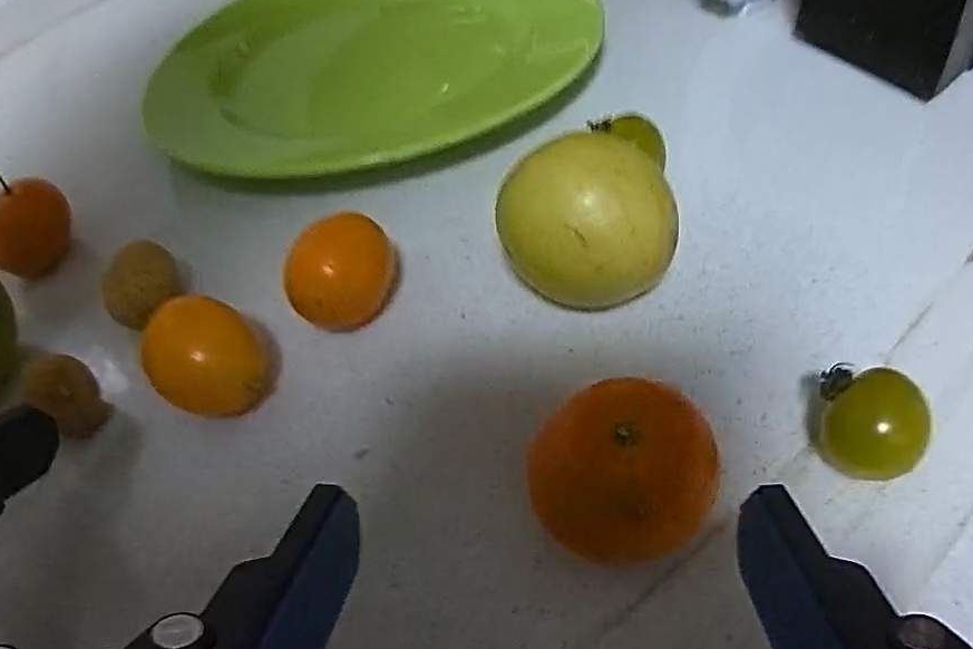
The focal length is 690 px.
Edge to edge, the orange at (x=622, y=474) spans 40 millimetres.
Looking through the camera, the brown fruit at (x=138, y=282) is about 191 millimetres away.
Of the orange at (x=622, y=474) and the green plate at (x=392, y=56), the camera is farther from the green plate.
